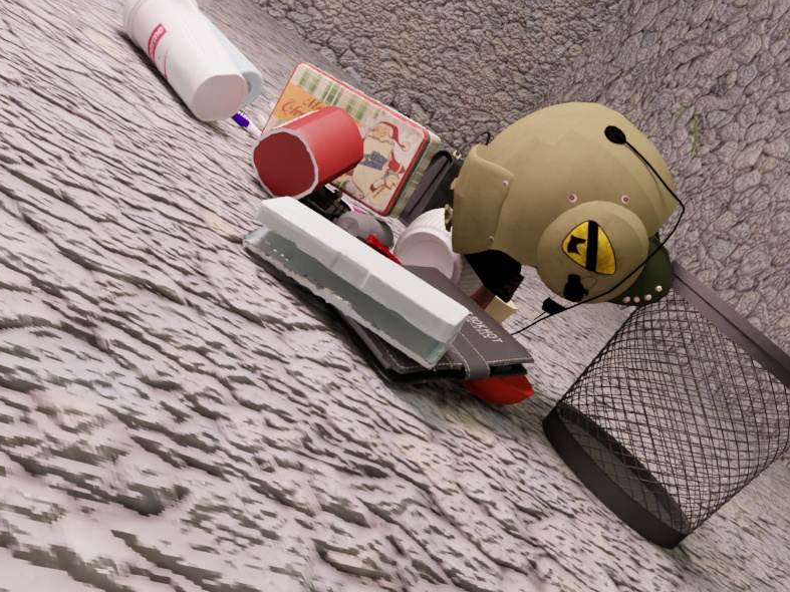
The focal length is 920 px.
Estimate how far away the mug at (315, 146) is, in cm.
102.6
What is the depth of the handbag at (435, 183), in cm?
153.8
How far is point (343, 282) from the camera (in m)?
0.76
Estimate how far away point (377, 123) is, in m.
1.07
